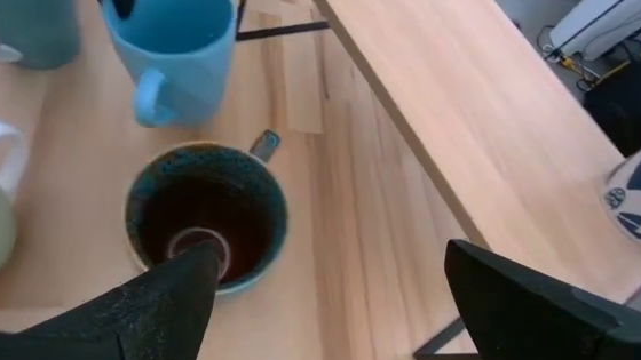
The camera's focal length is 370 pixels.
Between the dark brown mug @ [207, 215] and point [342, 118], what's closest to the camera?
the dark brown mug @ [207, 215]

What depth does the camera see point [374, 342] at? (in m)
0.333 m

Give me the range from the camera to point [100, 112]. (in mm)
335 mm

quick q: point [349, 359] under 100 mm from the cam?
no

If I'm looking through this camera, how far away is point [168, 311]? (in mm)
72 mm

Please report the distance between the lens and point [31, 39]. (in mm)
302 mm

